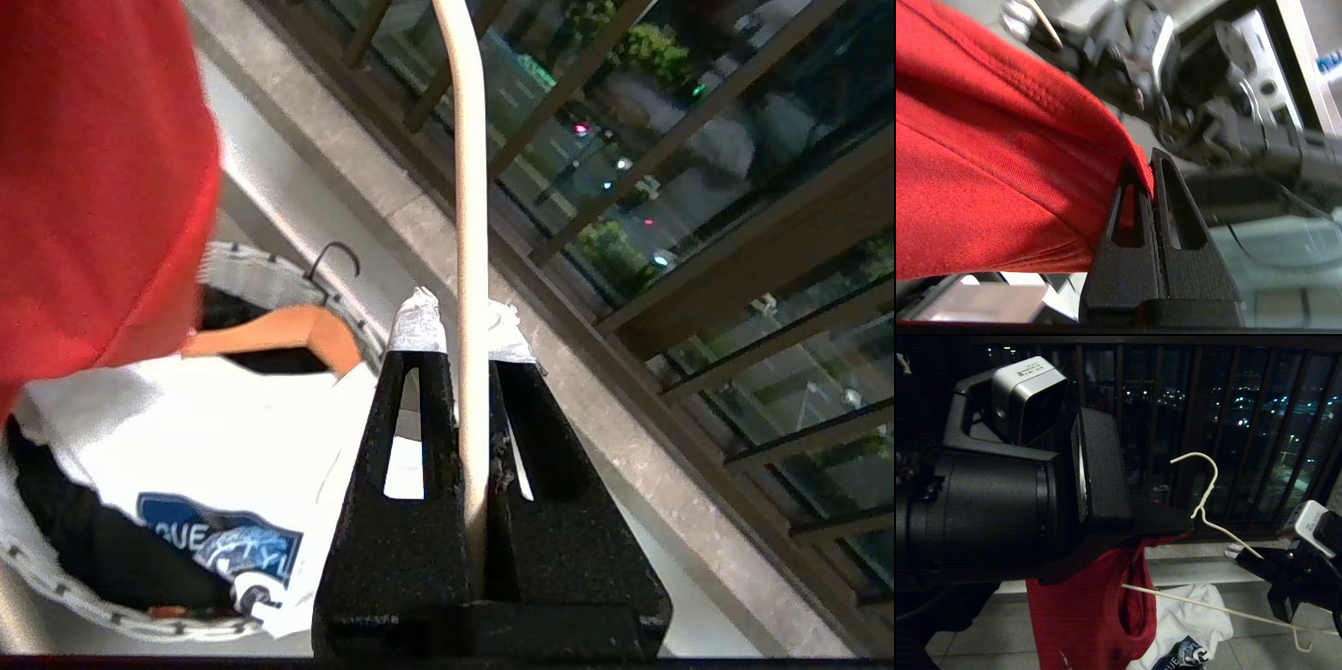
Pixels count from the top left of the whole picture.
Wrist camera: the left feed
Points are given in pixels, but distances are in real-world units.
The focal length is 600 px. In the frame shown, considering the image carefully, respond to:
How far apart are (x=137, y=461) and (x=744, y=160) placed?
0.704 meters

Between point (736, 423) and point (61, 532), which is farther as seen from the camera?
point (736, 423)

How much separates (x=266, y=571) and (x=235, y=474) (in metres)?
0.081

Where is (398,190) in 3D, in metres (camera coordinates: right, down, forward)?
(-0.068, -0.204, 0.849)

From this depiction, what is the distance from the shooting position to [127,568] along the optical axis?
44.8 centimetres

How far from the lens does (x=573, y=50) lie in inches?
28.93

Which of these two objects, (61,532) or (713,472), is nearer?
(61,532)

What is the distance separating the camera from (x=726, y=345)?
2.627 ft

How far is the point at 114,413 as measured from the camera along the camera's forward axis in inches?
18.30

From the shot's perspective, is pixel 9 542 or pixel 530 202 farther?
pixel 530 202

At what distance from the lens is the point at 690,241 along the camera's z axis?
2.563ft

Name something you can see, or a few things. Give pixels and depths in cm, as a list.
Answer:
- laundry basket [37, 568]: 40.3 cm

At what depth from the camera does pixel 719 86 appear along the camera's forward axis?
2.212ft

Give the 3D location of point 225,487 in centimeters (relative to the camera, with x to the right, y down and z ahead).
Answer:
(-16.7, 11.5, 44.4)

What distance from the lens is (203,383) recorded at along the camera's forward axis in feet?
1.624

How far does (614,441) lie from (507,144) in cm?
42.1

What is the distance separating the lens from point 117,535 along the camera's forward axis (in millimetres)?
449

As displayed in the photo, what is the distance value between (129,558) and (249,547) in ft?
0.398
